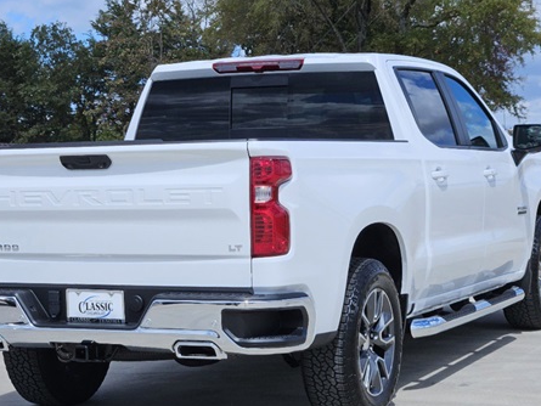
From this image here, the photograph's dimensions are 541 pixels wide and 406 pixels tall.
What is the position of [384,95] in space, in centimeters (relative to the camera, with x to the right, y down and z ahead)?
(72, -68, 743)

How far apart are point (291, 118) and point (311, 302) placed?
6.99ft

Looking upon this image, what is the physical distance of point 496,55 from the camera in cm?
4583

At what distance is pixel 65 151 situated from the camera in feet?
19.8

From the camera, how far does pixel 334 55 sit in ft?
25.0

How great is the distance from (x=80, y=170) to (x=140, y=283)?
0.69 m

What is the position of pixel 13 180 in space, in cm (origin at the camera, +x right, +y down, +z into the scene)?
(-137, -12, 624)

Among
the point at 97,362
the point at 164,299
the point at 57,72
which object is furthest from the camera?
the point at 57,72

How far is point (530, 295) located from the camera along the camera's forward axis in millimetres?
9741

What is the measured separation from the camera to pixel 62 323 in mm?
6065

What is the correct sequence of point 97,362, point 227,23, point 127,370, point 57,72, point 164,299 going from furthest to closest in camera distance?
point 57,72, point 227,23, point 127,370, point 97,362, point 164,299

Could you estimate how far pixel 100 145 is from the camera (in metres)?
5.96

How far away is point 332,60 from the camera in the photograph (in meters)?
7.60

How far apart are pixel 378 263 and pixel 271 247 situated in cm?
113

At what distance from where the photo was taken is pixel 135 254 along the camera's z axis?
5.90 m

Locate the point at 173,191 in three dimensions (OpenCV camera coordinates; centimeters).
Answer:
(-48, -6, 579)

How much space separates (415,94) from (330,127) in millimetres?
717

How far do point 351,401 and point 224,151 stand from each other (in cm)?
158

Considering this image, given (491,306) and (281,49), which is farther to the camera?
(281,49)

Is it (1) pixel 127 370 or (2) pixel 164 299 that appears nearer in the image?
(2) pixel 164 299

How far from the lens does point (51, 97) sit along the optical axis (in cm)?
7709

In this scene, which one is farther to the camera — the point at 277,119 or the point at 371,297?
the point at 277,119

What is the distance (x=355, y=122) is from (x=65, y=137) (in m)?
72.0
